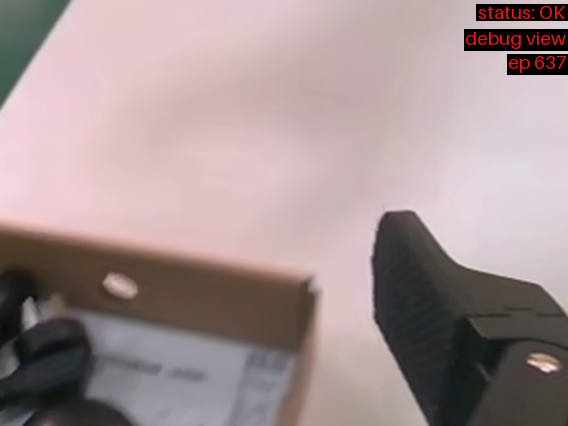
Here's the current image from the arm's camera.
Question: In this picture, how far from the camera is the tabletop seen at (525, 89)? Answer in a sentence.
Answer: The tabletop seen at (525, 89) sits 49.0 centimeters from the camera.

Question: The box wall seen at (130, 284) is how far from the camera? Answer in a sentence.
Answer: The z-distance from the camera to the box wall seen at (130, 284) is 36.7 centimeters.

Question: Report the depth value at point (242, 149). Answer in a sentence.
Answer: From the lens, point (242, 149) is about 45.8 centimeters away.

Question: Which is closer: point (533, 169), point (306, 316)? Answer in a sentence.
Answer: When point (533, 169) and point (306, 316) are compared by distance to the camera, the closer is point (306, 316).

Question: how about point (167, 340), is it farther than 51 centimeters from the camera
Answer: nope

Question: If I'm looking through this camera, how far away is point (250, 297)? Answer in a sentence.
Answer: Point (250, 297) is at a depth of 35.4 centimeters.

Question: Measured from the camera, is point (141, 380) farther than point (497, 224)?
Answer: nope

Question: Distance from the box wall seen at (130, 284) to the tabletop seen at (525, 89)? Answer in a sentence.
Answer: The real-world distance between the tabletop seen at (525, 89) and the box wall seen at (130, 284) is approximately 25.5 centimeters.

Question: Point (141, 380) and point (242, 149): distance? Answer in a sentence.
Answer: Between point (141, 380) and point (242, 149), the distance is 15.0 centimeters.

